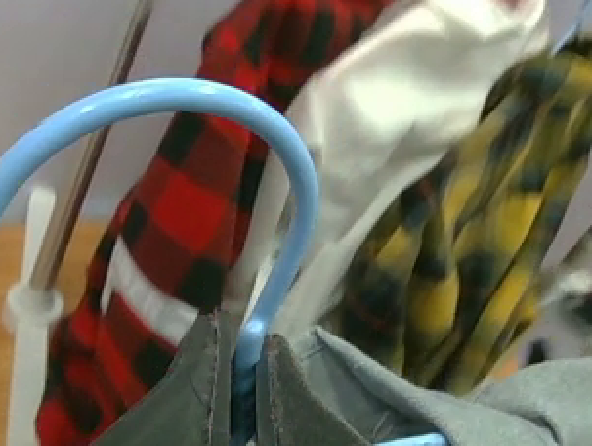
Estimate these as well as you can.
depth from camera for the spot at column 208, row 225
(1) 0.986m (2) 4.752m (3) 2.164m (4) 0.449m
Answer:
4
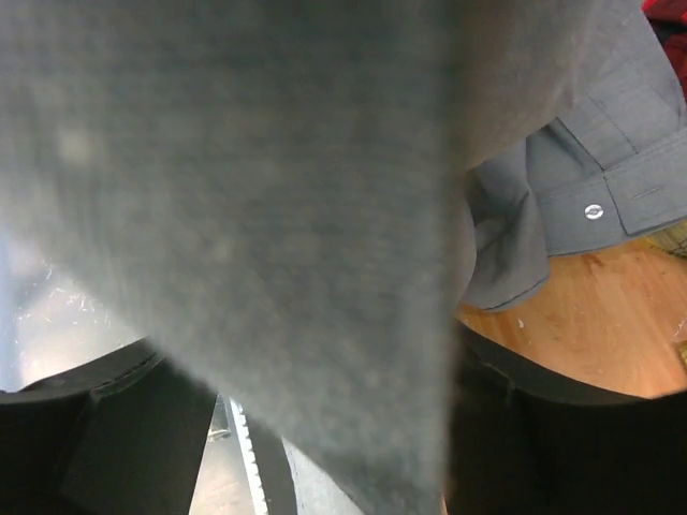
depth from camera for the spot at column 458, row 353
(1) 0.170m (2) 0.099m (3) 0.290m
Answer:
2
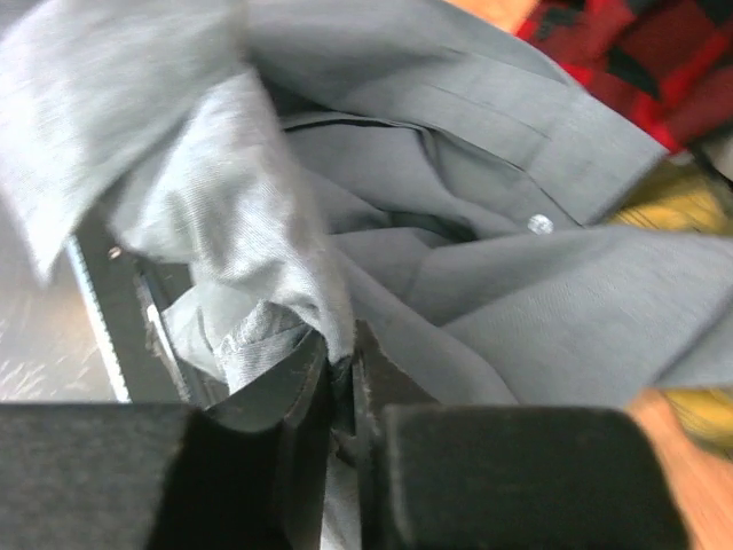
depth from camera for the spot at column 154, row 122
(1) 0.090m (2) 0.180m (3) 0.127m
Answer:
3
